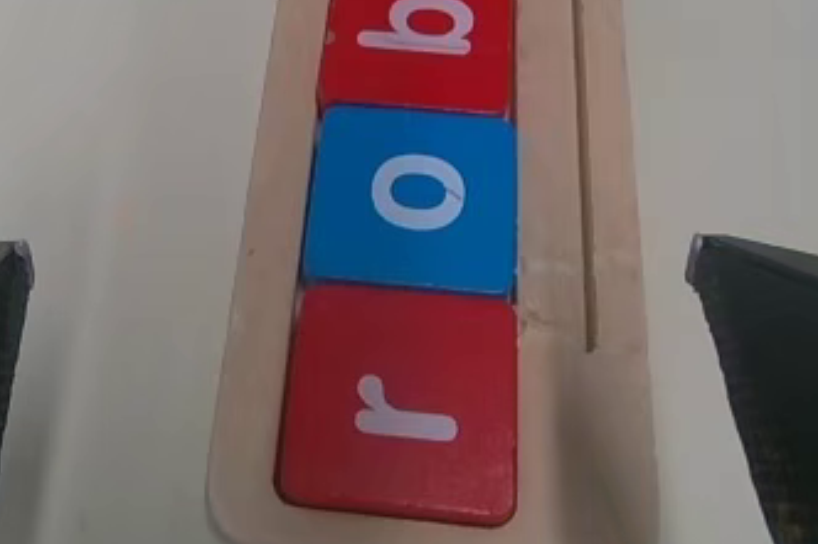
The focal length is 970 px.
The range from the camera to the red block at (397, 424) is 11.7 centimeters.
The physical width of the red block at (397, 424) comes out to 2.8 centimeters.
